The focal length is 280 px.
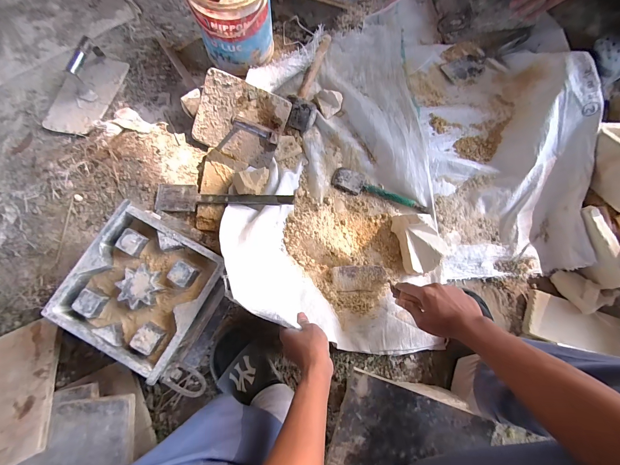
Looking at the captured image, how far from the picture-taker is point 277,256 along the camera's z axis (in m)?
0.582

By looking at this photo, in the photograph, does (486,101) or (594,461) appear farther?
(486,101)

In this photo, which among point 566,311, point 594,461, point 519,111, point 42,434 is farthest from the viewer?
point 519,111

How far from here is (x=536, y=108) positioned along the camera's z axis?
0.657 m

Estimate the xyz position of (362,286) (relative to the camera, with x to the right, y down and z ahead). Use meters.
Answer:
(0.116, 0.118, 0.606)

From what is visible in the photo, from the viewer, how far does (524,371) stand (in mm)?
355

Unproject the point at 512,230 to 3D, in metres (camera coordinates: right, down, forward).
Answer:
(0.476, -0.005, 0.647)

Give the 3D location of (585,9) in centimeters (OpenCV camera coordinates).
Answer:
(78.1, -63.0, 77.9)

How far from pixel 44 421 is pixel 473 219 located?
3.036 feet

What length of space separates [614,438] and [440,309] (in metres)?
0.224

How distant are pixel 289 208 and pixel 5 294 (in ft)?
2.090

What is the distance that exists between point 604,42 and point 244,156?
88.8 cm

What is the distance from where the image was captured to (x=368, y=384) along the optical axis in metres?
0.470

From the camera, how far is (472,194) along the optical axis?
67.2cm

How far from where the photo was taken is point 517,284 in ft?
2.100

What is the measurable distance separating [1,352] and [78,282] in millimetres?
254

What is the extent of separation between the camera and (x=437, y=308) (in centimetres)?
47.1

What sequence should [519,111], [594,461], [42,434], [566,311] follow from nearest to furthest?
[594,461] < [42,434] < [566,311] < [519,111]

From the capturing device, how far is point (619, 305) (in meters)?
0.636

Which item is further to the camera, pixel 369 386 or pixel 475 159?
pixel 475 159

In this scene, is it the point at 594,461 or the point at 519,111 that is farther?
the point at 519,111

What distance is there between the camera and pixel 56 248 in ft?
2.035

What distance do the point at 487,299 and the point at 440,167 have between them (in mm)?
330
